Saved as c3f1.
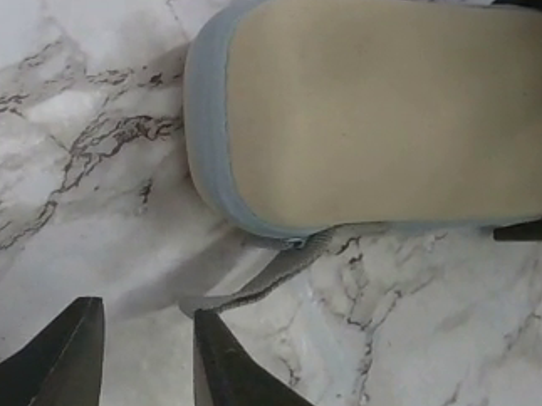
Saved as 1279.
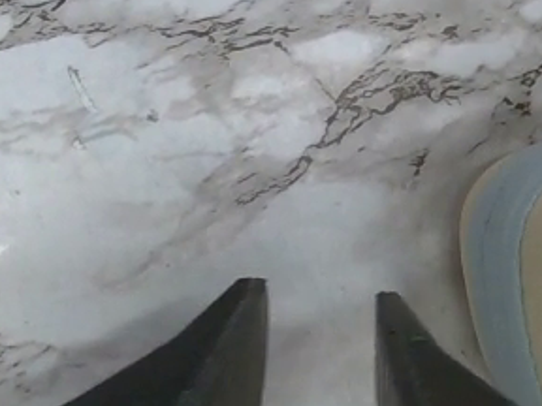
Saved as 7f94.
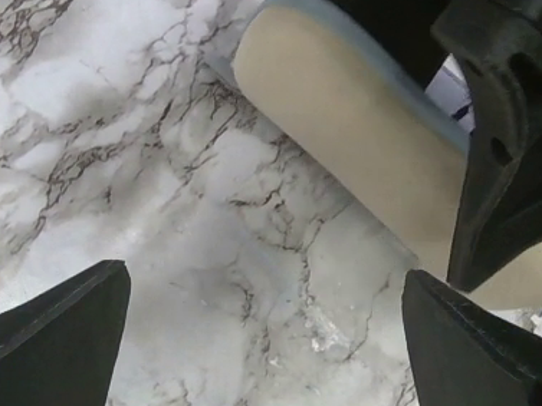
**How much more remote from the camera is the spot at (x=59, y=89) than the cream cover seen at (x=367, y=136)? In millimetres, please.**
53mm

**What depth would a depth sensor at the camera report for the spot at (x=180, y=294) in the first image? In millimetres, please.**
206mm

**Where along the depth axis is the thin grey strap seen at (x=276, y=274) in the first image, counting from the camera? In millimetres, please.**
222mm

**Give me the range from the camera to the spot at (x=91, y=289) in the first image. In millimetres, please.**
190mm

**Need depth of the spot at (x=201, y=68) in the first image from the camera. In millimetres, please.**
183mm

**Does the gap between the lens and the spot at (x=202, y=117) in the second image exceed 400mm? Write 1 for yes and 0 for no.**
0

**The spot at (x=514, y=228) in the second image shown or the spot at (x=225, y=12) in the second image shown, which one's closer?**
The spot at (x=514, y=228) in the second image shown

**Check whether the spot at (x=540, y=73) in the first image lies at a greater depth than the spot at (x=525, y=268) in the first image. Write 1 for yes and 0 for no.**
0

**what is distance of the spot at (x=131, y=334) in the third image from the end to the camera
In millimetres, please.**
195mm

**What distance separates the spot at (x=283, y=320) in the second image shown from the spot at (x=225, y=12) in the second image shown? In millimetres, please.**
75mm

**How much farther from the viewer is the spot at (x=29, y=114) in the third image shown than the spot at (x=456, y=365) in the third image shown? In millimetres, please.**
162mm

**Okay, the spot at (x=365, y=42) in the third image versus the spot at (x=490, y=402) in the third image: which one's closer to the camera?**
The spot at (x=490, y=402) in the third image

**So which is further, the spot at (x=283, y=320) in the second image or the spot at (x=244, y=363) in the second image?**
The spot at (x=283, y=320) in the second image

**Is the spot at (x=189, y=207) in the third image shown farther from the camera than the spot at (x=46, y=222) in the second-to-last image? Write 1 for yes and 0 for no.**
1

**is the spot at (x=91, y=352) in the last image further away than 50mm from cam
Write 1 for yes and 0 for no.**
1

